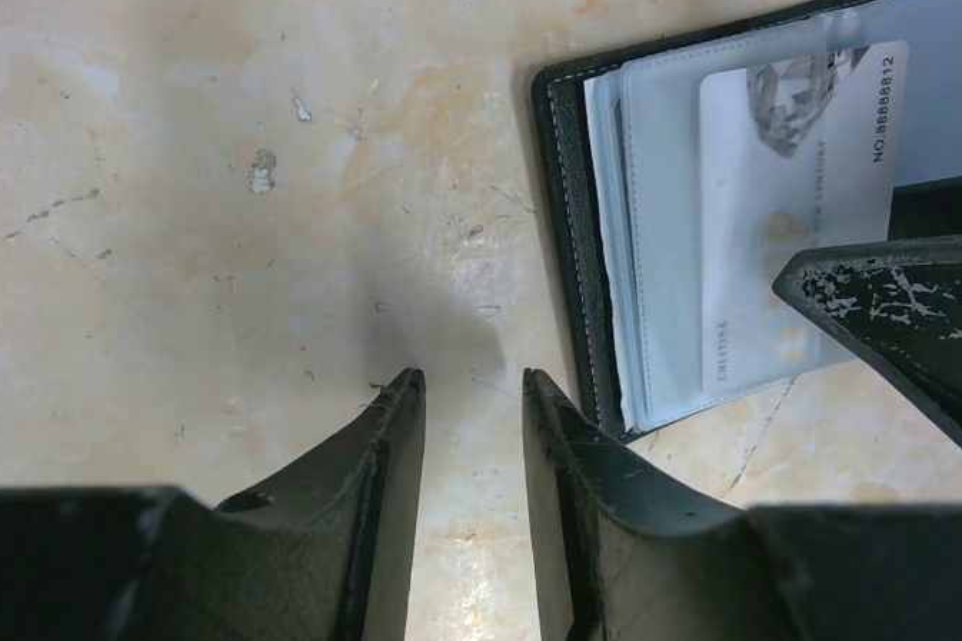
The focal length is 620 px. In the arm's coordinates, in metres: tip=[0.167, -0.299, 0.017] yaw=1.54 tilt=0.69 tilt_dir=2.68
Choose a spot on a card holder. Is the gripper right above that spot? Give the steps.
Card holder: at (559, 89)
Going straight down, the gripper lands at: (460, 373)
Gap right in the image ≈ 0.021 m
Gap up in the image ≈ 0.069 m
Image right, in the arm's axes = (cos(yaw), sin(yaw)) = (cos(1.54), sin(1.54)) = (0.031, 1.000)
Image up, in the arm's axes = (-sin(yaw), cos(yaw)) = (-1.000, 0.031)
Move = gap right × image right + gap up × image up = 0.021 × (0.031, 1.000) + 0.069 × (-1.000, 0.031) = (-0.068, 0.023) m
Goal = tip + move = (0.167, -0.299) + (-0.068, 0.023) = (0.099, -0.276) m
Length of the move = √((-0.068)² + 0.023²) = 0.072 m
Lined up (within 0.02 m)? 0.072 ≥ 0.02, so no
